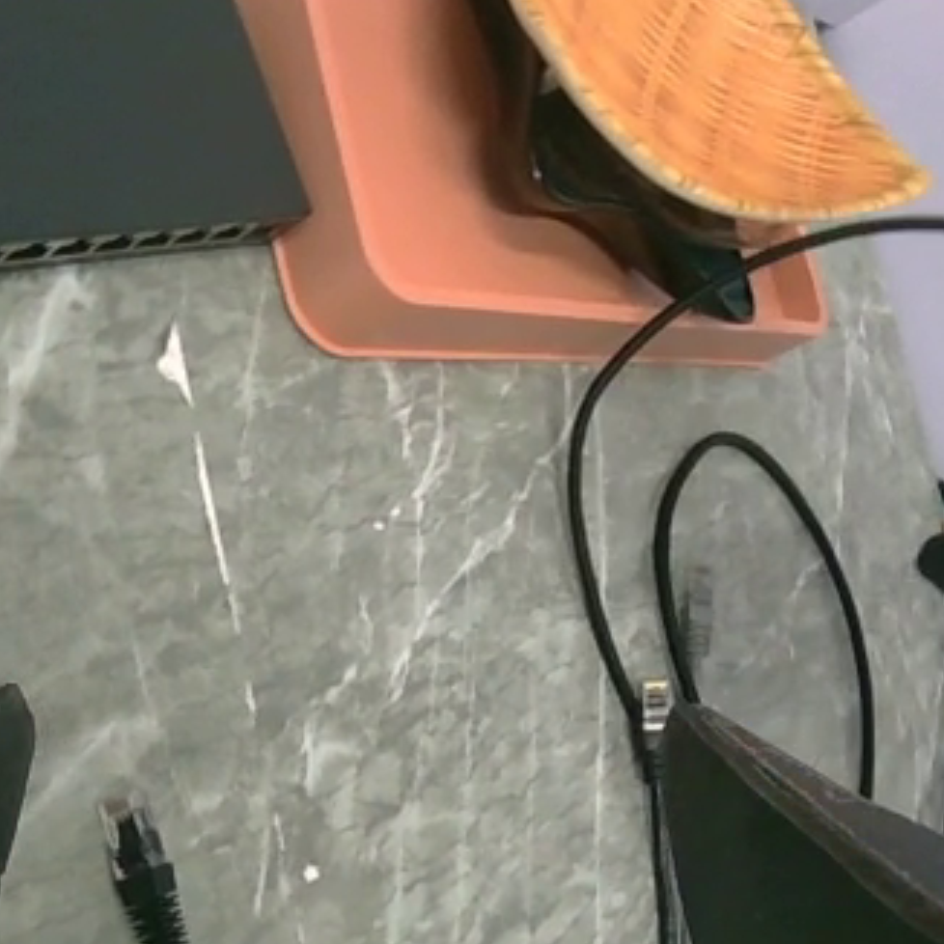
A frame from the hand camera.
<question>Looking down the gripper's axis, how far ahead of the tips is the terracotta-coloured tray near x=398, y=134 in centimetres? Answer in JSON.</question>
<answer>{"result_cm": 32.0}</answer>
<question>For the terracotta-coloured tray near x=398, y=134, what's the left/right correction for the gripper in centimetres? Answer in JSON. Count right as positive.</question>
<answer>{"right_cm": 0.7}</answer>
